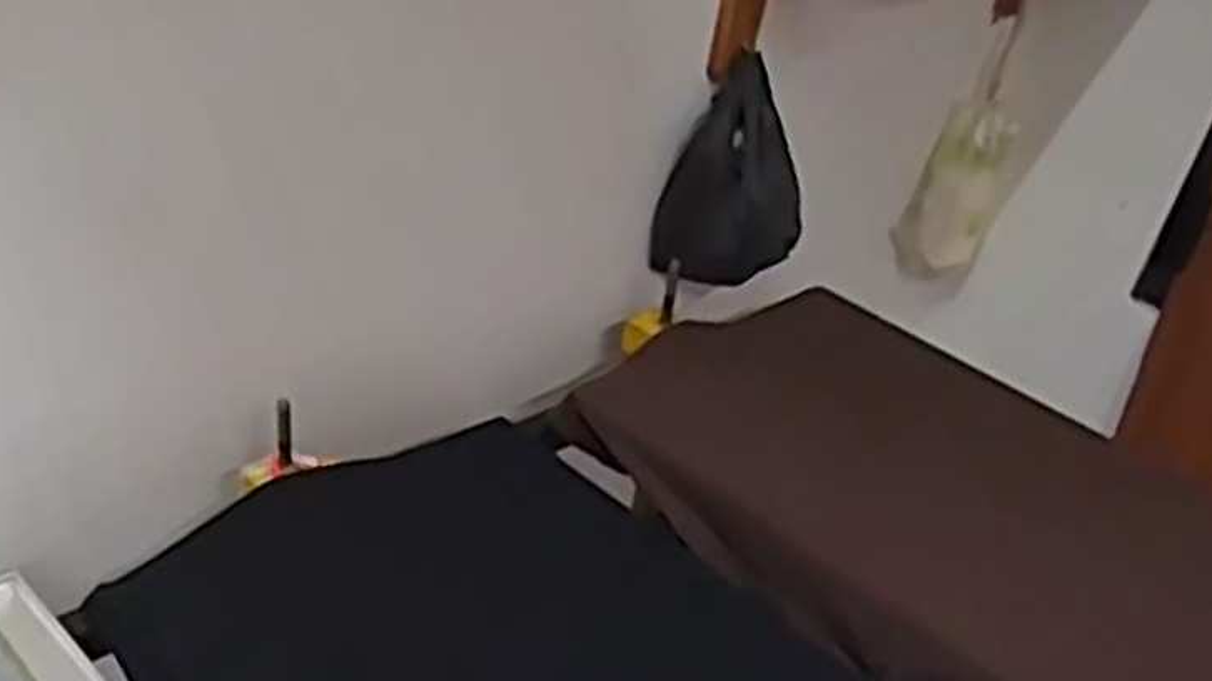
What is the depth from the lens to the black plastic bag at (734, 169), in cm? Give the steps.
Opposite edges: (759, 52), (695, 282)
Real span across the line of sight ≈ 24.9 cm
Span in pixels = √((759 - 695)² + (282 - 52)²) = 239 px
Focal length ≈ 1280 px
Distance = focal length · real span / span in pixels = 1280 · 24.9 / 239 = 133.4 cm
